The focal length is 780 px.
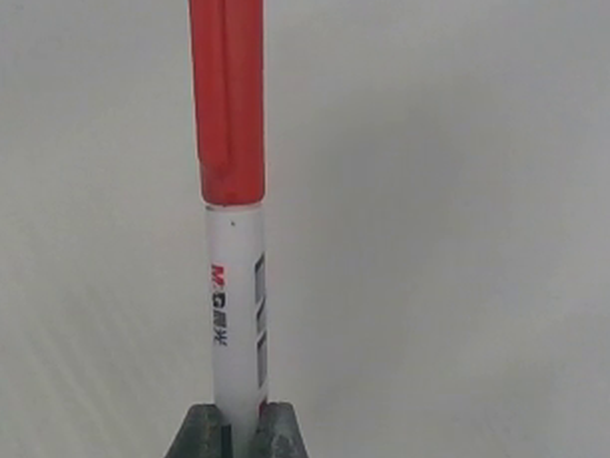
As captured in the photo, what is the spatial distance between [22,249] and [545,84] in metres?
0.157

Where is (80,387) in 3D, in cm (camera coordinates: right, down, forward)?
(-5.7, 4.0, 19.2)

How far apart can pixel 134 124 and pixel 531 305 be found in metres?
0.122

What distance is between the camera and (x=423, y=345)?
215 mm

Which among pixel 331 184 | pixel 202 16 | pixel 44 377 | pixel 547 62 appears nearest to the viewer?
pixel 202 16

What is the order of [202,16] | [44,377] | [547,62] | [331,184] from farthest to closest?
[547,62] > [331,184] > [44,377] > [202,16]

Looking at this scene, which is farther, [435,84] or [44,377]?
[435,84]

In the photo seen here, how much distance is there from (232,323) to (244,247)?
1.4cm

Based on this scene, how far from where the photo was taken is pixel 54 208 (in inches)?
7.77

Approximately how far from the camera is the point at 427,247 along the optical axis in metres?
0.220

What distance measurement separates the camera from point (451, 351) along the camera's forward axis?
8.54 inches

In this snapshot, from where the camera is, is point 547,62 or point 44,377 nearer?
point 44,377

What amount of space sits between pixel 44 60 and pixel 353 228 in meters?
0.093

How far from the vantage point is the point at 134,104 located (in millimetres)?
206

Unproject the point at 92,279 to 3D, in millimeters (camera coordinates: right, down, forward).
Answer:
(-54, 13, 197)

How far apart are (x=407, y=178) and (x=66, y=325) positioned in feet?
0.332

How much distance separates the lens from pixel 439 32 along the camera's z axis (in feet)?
0.757

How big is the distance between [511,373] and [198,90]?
0.139 meters

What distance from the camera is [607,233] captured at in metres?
0.234

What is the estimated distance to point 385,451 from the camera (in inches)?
8.19

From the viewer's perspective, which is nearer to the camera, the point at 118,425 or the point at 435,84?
the point at 118,425

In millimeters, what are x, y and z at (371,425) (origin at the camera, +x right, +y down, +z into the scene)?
(18, 53, 208)

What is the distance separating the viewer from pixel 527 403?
22.0cm
